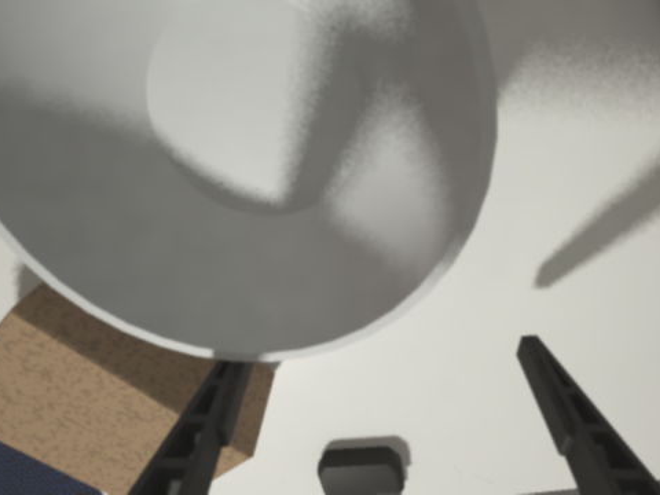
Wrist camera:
The bowl located at column 220, row 156 lies roughly seventy-five millimetres from the fingertips.
Right now, the plug located at column 362, row 472 is eighty-six millimetres from the gripper tips.
Centering the tool tip on the box located at column 88, row 392 calls for a sideways translation of eighty-eight millimetres left.
For the TCP to aim directly at the point at column 344, row 371, the required in-plane correction is fifteen millimetres left and thirty-five millimetres down.
Seen from the camera, the box located at column 88, row 392 lies at a depth of one hundred twenty-two millimetres.
In the gripper's frame, the box located at column 88, row 392's up/down displacement from the approach line is six millimetres down.
For the fingertips to be even with the point at column 344, row 371, the arm must advance nineteen millimetres.
The point at column 363, row 120 is located sixty-seven millimetres from the end effector's fingertips.
